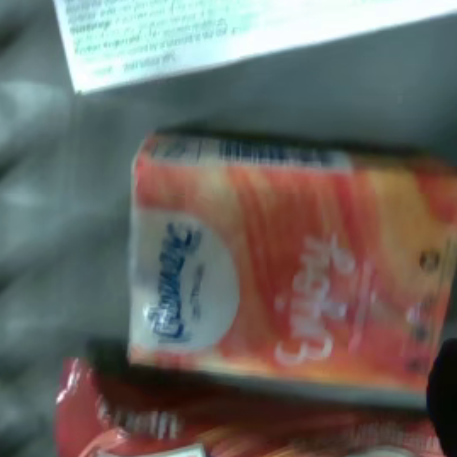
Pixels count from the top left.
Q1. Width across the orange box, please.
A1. Around 7.3 centimetres across.

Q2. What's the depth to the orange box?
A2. That's 12.3 centimetres.

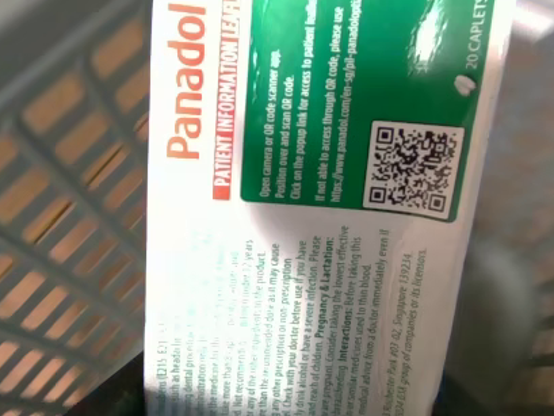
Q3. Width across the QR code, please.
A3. Around 1.2 centimetres across.

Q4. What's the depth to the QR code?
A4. That's 6.3 centimetres.

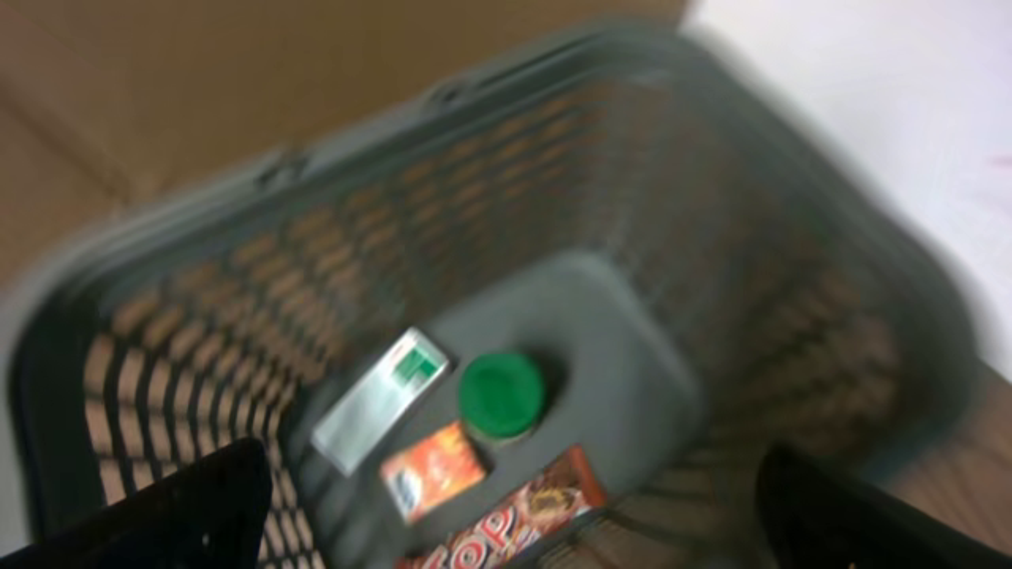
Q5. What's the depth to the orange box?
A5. That's 43.7 centimetres.

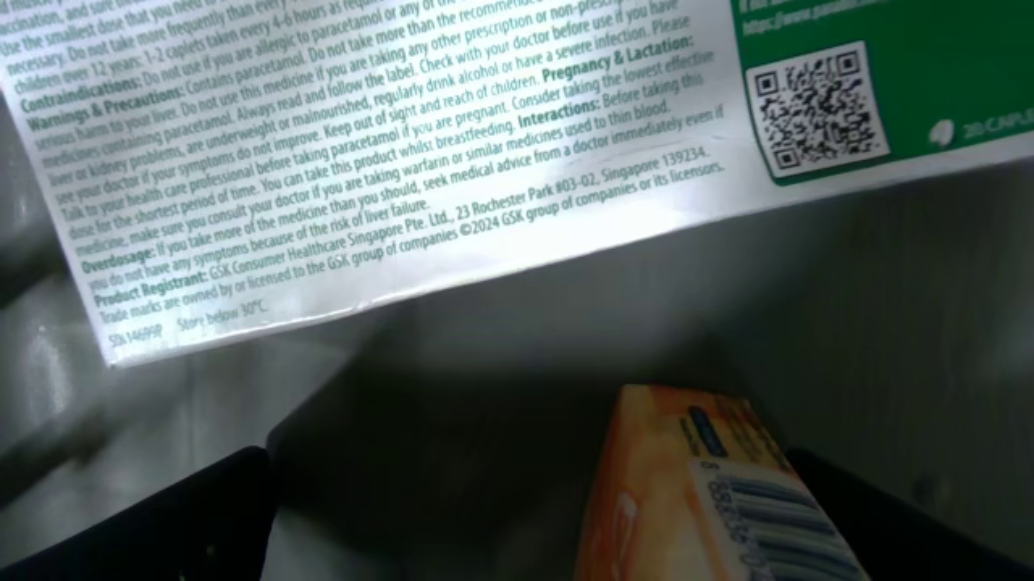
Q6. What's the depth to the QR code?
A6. That's 5.9 centimetres.

